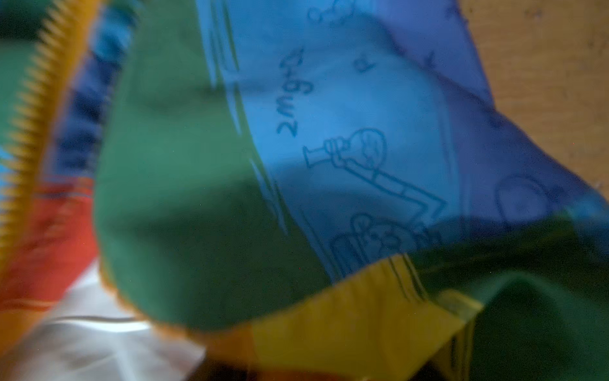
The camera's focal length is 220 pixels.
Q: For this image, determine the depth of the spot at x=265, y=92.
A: ~88mm
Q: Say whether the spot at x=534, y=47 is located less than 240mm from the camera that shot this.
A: yes
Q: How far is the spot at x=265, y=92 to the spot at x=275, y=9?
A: ~40mm
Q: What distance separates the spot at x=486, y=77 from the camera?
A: ~101mm
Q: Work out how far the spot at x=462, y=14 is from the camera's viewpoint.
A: ~102mm
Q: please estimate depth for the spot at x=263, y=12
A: ~97mm
